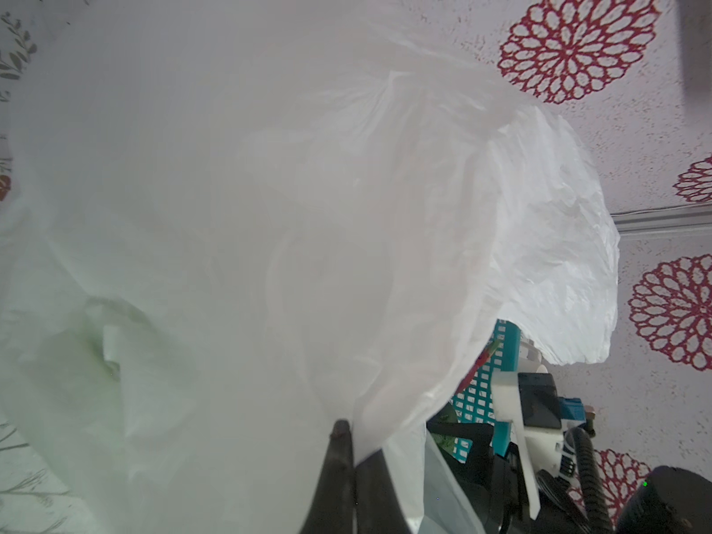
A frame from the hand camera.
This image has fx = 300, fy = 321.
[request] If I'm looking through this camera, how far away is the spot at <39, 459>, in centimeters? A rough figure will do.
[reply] approx. 18 centimeters
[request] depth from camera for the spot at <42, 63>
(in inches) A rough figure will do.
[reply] approx. 7 inches
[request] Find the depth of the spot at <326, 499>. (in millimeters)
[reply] approx. 65 millimeters
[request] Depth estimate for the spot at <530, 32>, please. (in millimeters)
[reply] approx. 381 millimeters
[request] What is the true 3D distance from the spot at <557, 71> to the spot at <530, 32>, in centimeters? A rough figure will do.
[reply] approx. 8 centimeters
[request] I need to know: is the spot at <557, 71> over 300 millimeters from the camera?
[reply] yes
